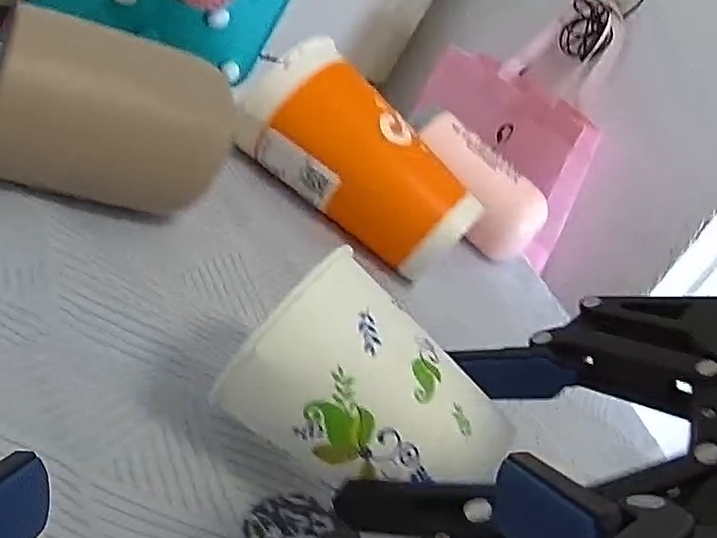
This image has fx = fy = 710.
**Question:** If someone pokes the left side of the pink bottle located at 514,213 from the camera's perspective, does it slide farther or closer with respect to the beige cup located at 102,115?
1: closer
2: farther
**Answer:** 2

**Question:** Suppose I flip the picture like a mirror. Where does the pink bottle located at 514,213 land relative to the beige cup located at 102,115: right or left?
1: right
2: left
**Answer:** 2

